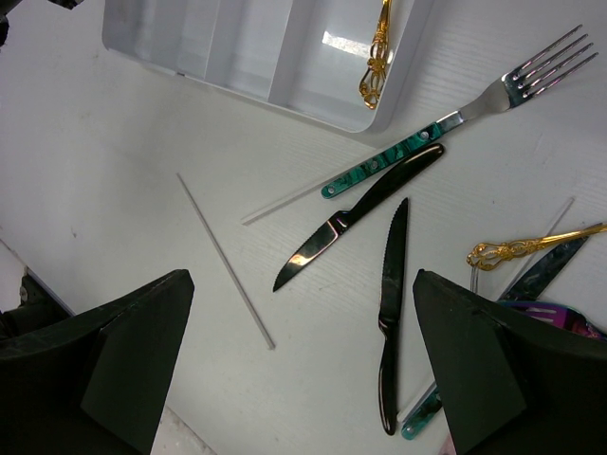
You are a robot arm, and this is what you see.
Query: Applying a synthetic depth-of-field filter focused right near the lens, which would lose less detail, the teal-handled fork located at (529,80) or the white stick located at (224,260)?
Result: the teal-handled fork
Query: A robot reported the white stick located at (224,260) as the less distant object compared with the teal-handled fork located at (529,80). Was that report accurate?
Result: no
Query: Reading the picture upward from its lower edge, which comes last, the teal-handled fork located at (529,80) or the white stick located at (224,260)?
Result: the teal-handled fork
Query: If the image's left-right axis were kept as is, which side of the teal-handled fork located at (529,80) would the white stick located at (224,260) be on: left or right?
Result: left
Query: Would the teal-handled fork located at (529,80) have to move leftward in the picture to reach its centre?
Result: yes
